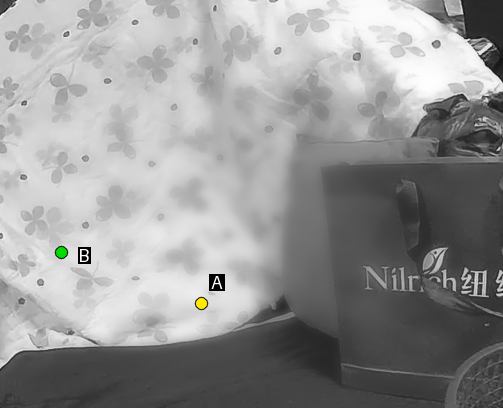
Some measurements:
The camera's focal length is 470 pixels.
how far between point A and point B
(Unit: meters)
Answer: 0.383m or so.
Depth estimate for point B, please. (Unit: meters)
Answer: Maybe 1.105m.
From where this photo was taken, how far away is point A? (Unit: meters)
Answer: 1.082m.
